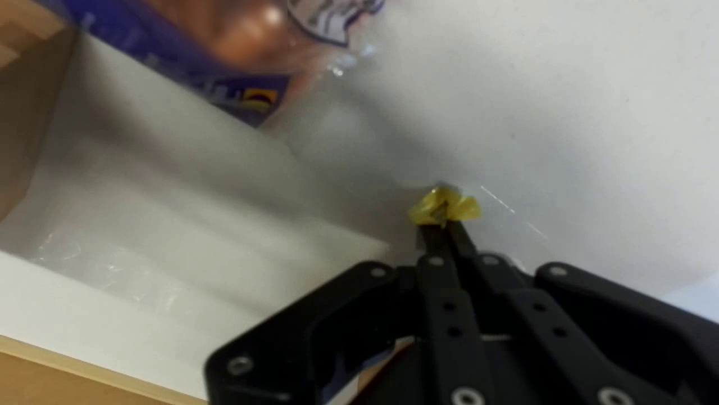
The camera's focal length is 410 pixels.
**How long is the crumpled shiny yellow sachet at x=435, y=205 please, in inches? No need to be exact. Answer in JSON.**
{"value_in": 1}

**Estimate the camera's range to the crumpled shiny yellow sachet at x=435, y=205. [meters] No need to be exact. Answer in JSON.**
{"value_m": 0.16}

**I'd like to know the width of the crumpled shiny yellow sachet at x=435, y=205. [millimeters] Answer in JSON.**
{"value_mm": 15}

